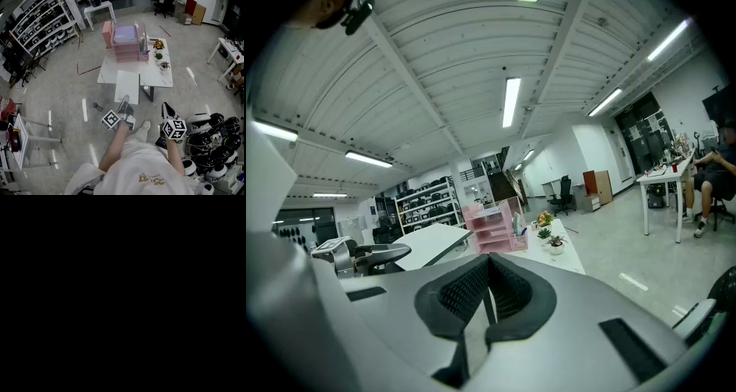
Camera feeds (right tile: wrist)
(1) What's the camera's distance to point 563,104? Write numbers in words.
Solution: Seven feet
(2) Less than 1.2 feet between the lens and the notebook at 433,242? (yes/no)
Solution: Yes
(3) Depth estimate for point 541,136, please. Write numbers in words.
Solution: Twelve feet
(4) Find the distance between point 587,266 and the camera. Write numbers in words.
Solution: Three feet
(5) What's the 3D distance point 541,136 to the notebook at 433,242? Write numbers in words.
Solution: Fourteen feet
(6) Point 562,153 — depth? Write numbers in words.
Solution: Eleven feet
